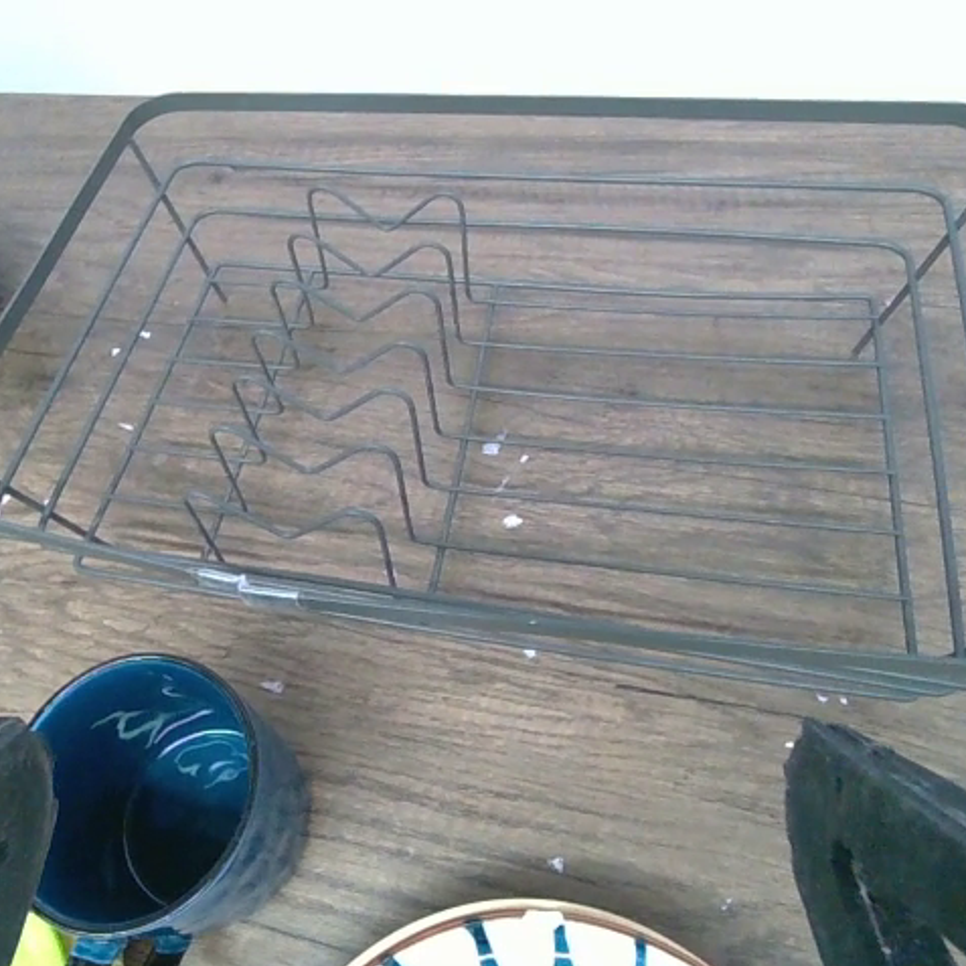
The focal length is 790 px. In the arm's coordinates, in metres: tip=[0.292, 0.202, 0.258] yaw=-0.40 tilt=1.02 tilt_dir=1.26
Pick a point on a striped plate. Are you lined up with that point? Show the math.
Striped plate: pixel (515, 932)
Going straight down, the gripper lands at: (504, 919)
Offset right in the image ≈ 0.004 m
Offset up in the image ≈ -0.004 m
Image right, in the arm's axes = (cos(yaw), sin(yaw)) = (cos(-0.40), sin(-0.40)) = (0.921, -0.389)
Image up, in the arm's axes = (-sin(yaw), cos(yaw)) = (0.389, 0.921)
Move = offset right × image right + offset up × image up = 0.004 × (0.921, -0.389) + (-0.004) × (0.389, 0.921) = (0.002, -0.005) m
Goal = tip + move = (0.292, 0.202) + (0.002, -0.005) = (0.294, 0.197) m
Distance to move = √(0.002² + (-0.005)²) = 0.005 m
Lined up (within 0.02 m)? 0.005 < 0.02, so yes
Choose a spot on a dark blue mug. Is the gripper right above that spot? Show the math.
Dark blue mug: pixel (181, 794)
Going straight down, the gripper lands at: (504, 919)
Offset right in the image ≈ -0.133 m
Offset up in the image ≈ 0.048 m
Image right, in the arm's axes = (cos(yaw), sin(yaw)) = (cos(-0.40), sin(-0.40)) = (0.921, -0.389)
Image up, in the arm's axes = (-sin(yaw), cos(yaw)) = (0.389, 0.921)
Move = offset right × image right + offset up × image up = -0.133 × (0.921, -0.389) + 0.048 × (0.389, 0.921) = (-0.104, 0.096) m
Goal = tip + move = (0.292, 0.202) + (-0.104, 0.096) = (0.188, 0.298) m
Distance to move = √((-0.104)² + 0.096²) = 0.142 m
Lined up (within 0.02 m)? 0.142 ≥ 0.02, so no
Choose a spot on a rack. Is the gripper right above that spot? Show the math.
Rack: pixel (604, 383)
Going straight down, the gripper lands at: (504, 919)
Offset right in the image ≈ 0.066 m
Offset up in the image ≈ 0.253 m
Image right, in the arm's axes = (cos(yaw), sin(yaw)) = (cos(-0.40), sin(-0.40)) = (0.921, -0.389)
Image up, in the arm's axes = (-sin(yaw), cos(yaw)) = (0.389, 0.921)
Move = offset right × image right + offset up × image up = 0.066 × (0.921, -0.389) + 0.253 × (0.389, 0.921) = (0.159, 0.207) m
Goal = tip + move = (0.292, 0.202) + (0.159, 0.207) = (0.451, 0.409) m
Distance to move = √(0.159² + 0.207²) = 0.261 m
Lined up (within 0.02 m)? 0.261 ≥ 0.02, so no
